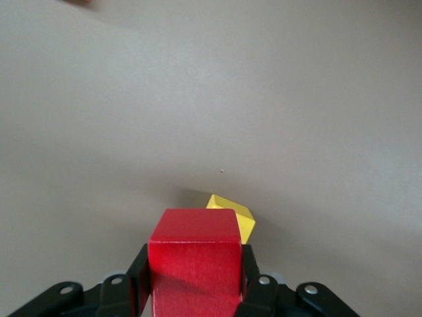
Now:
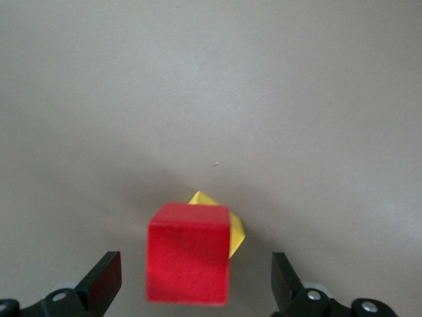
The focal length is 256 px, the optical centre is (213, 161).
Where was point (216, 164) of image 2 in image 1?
[222, 170]
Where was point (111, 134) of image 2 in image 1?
[137, 164]
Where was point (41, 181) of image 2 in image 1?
[90, 210]
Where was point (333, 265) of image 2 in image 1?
[326, 228]
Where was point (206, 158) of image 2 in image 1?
[214, 168]
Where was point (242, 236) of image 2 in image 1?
[253, 221]
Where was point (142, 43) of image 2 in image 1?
[146, 89]
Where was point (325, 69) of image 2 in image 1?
[292, 81]
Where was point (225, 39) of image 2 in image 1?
[211, 74]
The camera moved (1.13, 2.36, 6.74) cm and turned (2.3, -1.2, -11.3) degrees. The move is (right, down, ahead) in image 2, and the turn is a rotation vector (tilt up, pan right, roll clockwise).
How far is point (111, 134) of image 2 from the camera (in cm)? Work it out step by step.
In image 1: (137, 164)
Lens distortion: small
Corrected for the turn = (137, 164) rotated by (-2.3, 1.2, 11.3) degrees = (143, 160)
Shift in x = 143 - 111 = 32 px
Pixels from centre = 143 - 213 = -70 px
Depth = (focal length * move right - pixels from centre * move ahead) / shift = (256 * 1.13 - (-70) * 6.74) / 32 = (289.28 - (-471.8)) / 32 = 761.08 / 32 = 23.8 cm
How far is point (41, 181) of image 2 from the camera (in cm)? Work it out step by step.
In image 1: (90, 210)
Lens distortion: small
Corrected for the turn = (90, 210) rotated by (-2.3, 1.2, 11.3) degrees = (88, 196)
Shift in x = 88 - 41 = 47 px
Pixels from centre = 88 - 213 = -125 px
Depth = (focal length * move right - pixels from centre * move ahead) / shift = (256 * 1.13 - (-125) * 6.74) / 47 = (289.28 - (-842.5)) / 47 = 1131.78 / 47 = 24.1 cm
